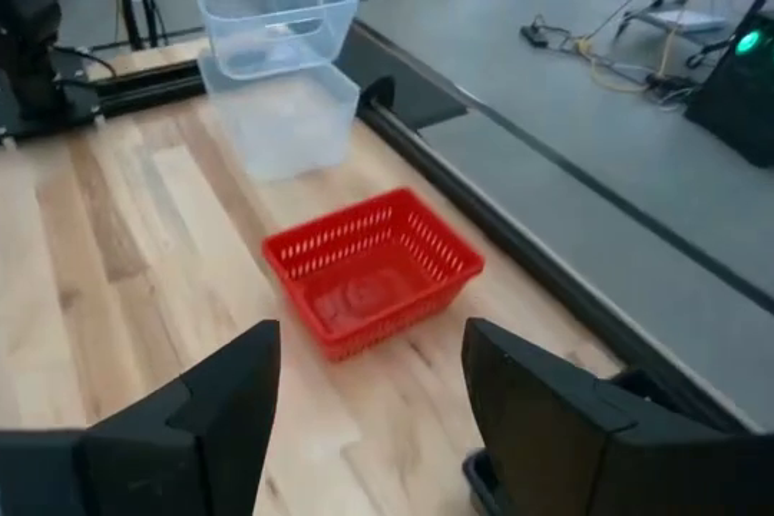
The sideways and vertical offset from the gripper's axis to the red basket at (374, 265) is 1.2 in right and 4.1 in down.
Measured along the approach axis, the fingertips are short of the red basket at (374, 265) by 12.7 in.
